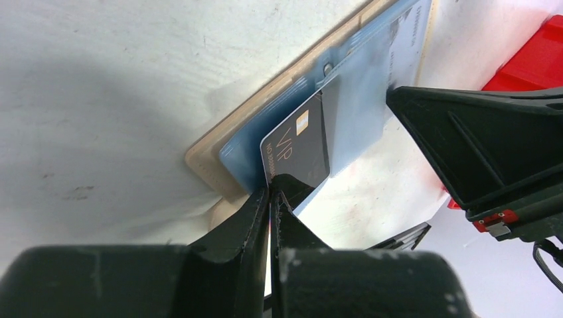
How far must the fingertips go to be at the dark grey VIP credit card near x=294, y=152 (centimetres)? Approximately 2.6 cm
